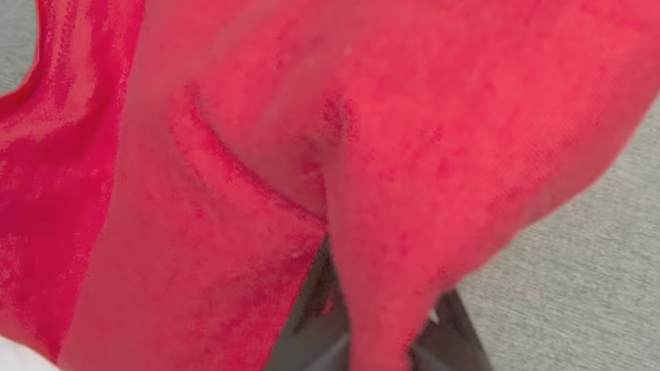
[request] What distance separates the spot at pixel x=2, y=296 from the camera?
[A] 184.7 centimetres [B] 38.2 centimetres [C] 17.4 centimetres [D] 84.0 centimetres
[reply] C
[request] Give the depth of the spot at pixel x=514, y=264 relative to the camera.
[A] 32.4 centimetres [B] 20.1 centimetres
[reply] B
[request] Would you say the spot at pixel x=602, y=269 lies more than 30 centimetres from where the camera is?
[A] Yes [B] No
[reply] B
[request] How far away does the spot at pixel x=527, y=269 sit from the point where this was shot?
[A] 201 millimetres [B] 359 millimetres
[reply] A
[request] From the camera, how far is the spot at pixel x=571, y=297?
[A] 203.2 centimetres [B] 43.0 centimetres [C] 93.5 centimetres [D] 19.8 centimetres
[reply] D
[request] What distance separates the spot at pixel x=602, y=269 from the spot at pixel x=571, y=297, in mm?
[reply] 16 millimetres.
